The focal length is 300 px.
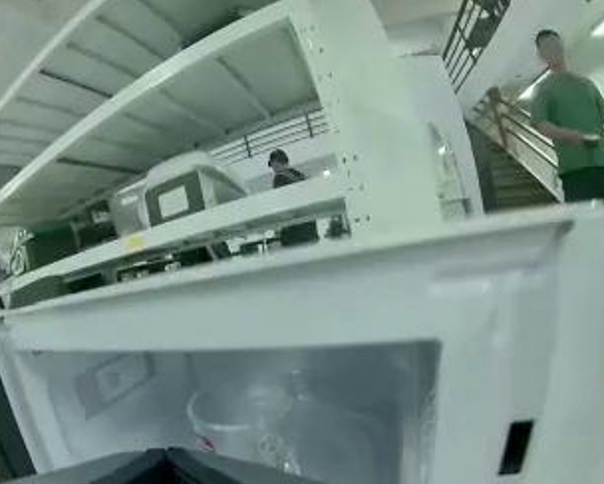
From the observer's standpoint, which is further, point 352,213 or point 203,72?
point 203,72

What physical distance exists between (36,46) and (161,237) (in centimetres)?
219.9

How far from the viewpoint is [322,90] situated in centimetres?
63.7

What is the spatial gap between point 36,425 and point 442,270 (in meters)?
0.30

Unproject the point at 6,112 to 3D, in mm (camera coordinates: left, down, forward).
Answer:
(1251, -708, 925)

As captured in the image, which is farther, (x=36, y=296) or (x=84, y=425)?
(x=36, y=296)

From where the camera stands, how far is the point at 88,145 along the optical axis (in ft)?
2.98

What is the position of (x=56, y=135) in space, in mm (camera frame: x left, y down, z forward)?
(1328, -708, 1347)

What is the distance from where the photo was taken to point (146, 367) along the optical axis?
1.124 ft

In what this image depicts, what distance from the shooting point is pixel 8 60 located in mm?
1505

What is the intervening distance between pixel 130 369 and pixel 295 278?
0.33m

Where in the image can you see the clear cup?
[247,421]

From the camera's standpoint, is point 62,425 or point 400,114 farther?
point 400,114

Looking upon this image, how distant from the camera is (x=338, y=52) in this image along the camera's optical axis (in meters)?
0.64

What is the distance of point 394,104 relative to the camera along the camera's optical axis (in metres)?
1.02

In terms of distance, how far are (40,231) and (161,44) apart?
3.178ft

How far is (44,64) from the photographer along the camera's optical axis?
2.737ft

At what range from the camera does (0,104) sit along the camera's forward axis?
0.87 metres
